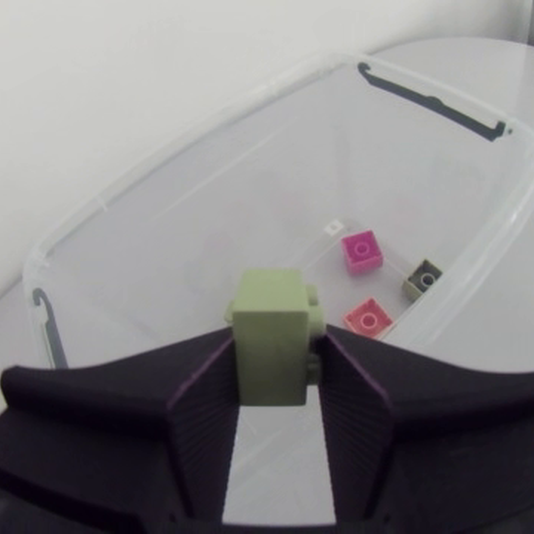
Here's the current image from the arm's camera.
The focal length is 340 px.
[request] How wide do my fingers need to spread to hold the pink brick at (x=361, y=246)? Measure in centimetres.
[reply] Approximately 3.4 centimetres
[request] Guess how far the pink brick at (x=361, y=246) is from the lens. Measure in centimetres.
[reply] Approximately 30.8 centimetres
